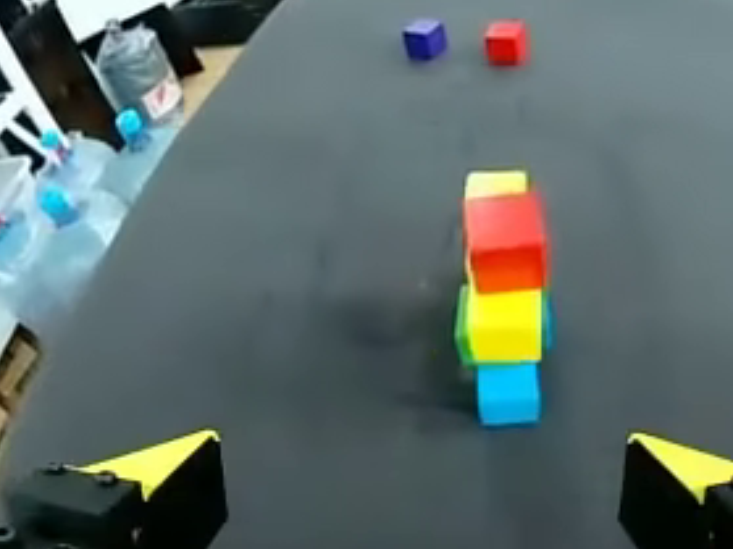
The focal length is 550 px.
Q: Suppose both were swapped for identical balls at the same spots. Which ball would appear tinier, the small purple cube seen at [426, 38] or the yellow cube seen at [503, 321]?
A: the small purple cube
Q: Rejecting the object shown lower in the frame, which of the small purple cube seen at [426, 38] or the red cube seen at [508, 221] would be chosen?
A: the small purple cube
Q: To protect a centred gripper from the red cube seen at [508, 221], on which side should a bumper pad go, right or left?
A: right
